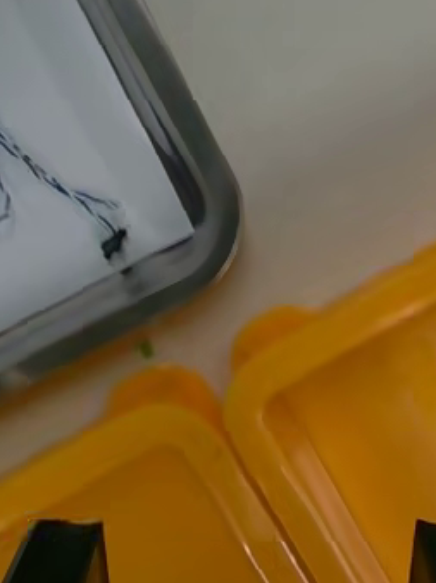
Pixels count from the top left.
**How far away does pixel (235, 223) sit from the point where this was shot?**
Relative to the camera, pixel (235, 223) sits at a depth of 10.9 in.

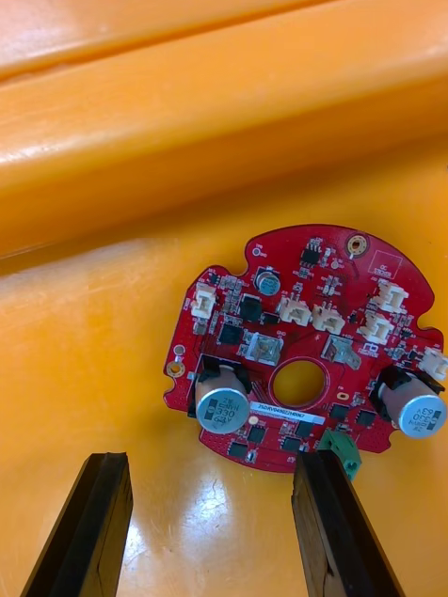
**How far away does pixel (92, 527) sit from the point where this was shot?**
Relative to the camera, pixel (92, 527) sits at a depth of 3.1 in.

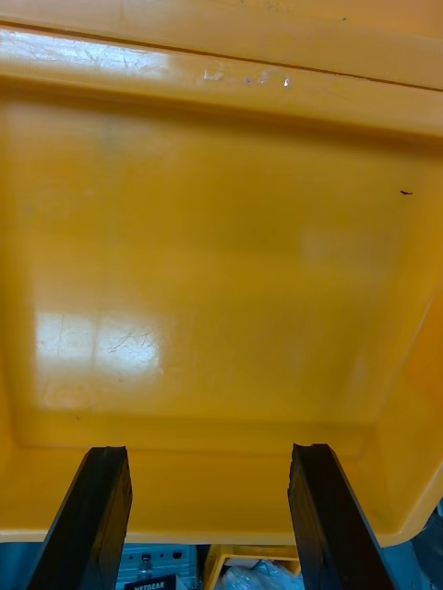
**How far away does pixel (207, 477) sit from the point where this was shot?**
Relative to the camera, pixel (207, 477) sits at a depth of 11.9 in.

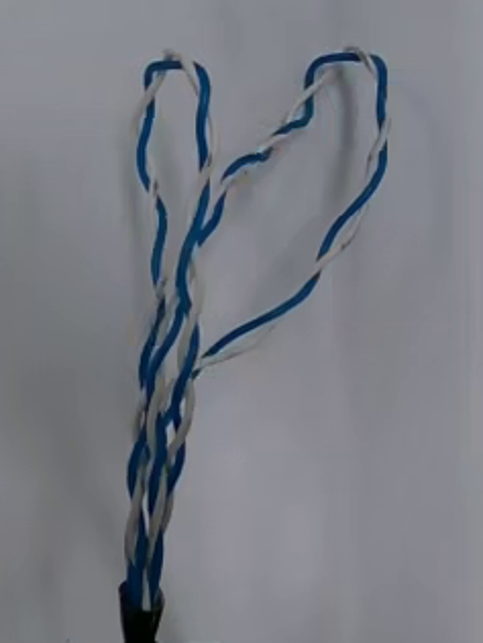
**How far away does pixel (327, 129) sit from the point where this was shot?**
Relative to the camera, pixel (327, 129) sits at a depth of 4.6 in.

